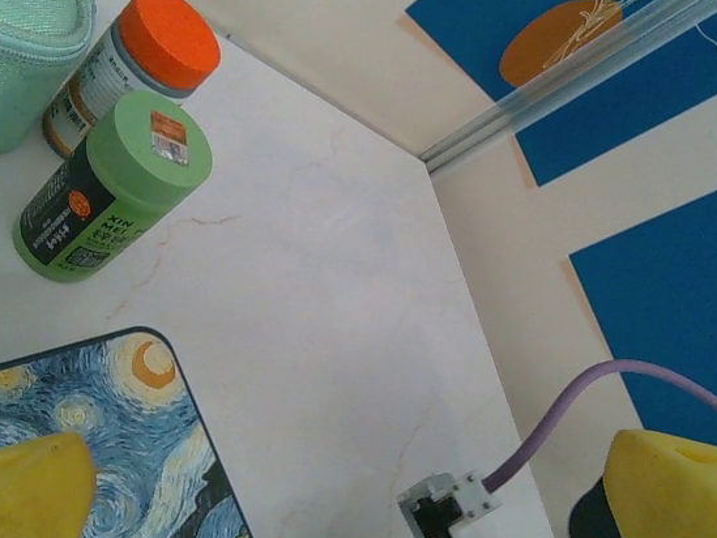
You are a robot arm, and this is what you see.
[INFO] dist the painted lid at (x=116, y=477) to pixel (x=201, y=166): 13.5 cm
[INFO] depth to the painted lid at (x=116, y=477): 17.8 cm
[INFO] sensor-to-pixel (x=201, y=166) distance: 23.5 cm
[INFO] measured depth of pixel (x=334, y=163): 56.9 cm
